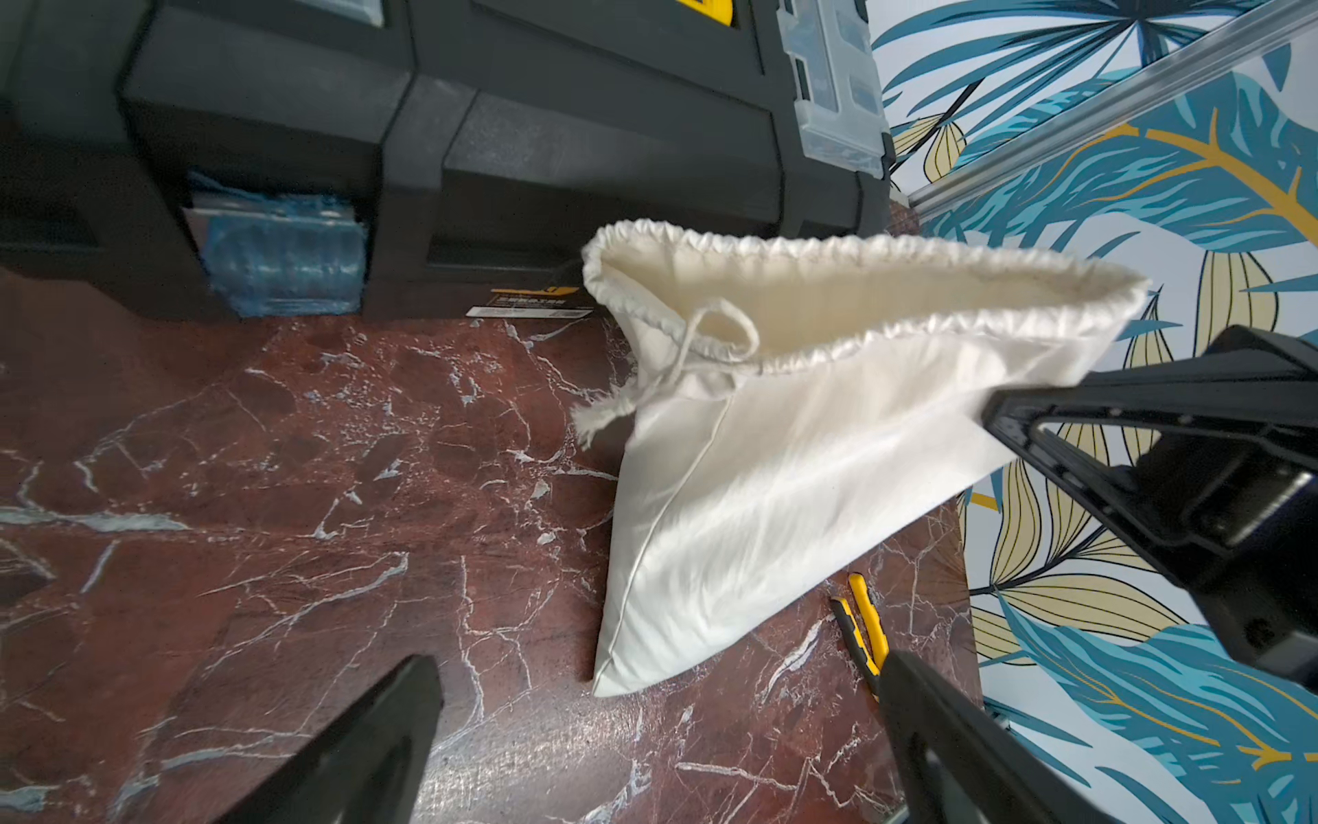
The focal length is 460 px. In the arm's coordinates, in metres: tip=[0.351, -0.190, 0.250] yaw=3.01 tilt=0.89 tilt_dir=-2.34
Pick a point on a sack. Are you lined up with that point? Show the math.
Sack: pixel (913, 350)
Where the gripper would land if lowered vertically: (429, 567)
Offset right in the picture ≈ 0.104 m
Offset up in the picture ≈ 0.082 m
Picture right, in the arm's axes = (cos(yaw), sin(yaw)) = (cos(3.01), sin(3.01)) = (-0.991, 0.131)
Picture up, in the arm's axes = (-sin(yaw), cos(yaw)) = (-0.131, -0.991)
Move = offset right × picture right + offset up × picture up = 0.104 × (-0.991, 0.131) + 0.082 × (-0.131, -0.991) = (-0.114, -0.068) m
Goal = tip + move = (0.351, -0.190) + (-0.114, -0.068) = (0.237, -0.258) m
Length of the move = √((-0.114)² + (-0.068)²) = 0.133 m
Lined up (within 0.02 m)? 0.133 ≥ 0.02, so no
